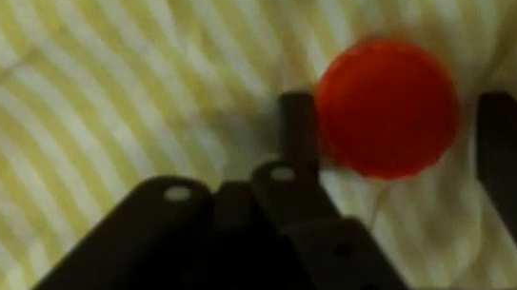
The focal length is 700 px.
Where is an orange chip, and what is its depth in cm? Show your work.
Pixel: (388, 108)
Opposite edges: (315, 109), (463, 109)
Apparent size = 463 - 315 = 148 px
Actual size ≈ 3.2 cm
Depth = focal length × actual size / apparent size = 700 × 3.2 / 148 = 15.1 cm
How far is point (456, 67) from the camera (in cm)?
15.0
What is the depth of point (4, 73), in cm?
14.7
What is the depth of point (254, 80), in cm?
15.0
